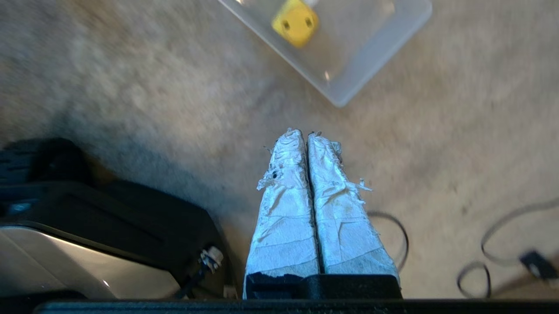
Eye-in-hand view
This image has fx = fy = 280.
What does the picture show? A gripper with worn, tape-wrapped fingers points over a concrete-like floor toward a translucent plastic container with a yellow block in it, with black-and-silver equipment and dark cables nearby.
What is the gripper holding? The gripper doesn't appear to be holding anything; its fingers are closed together.
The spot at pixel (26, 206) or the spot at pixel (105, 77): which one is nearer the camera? the spot at pixel (26, 206)
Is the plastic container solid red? No, the container is translucent and whitish.
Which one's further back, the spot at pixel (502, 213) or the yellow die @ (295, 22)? the spot at pixel (502, 213)
